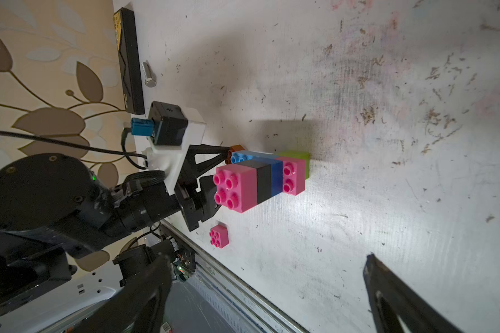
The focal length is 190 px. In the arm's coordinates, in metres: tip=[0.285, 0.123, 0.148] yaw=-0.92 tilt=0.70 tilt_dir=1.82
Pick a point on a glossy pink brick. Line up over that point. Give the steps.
Glossy pink brick: pixel (219, 231)
Spot straight below the gripper: (348, 189)
Offset right in the picture ≈ -0.223 m
Offset up in the picture ≈ -0.127 m
Picture right, in the arm's axes = (cos(yaw), sin(yaw)) = (cos(-0.92), sin(-0.92)) = (0.606, -0.796)
Picture up, in the arm's axes = (-sin(yaw), cos(yaw)) = (0.796, 0.606)
Move = offset right * picture right + offset up * picture up = -0.223 * (0.606, -0.796) + (-0.127) * (0.796, 0.606) = (-0.236, 0.101) m
Goal = tip + move = (0.285, 0.123) + (-0.236, 0.101) = (0.049, 0.224) m
Length of the move = sqrt((-0.236)^2 + 0.101^2) = 0.257 m
Lined up to begin with (within 0.02 m)? 0.257 >= 0.02, so no
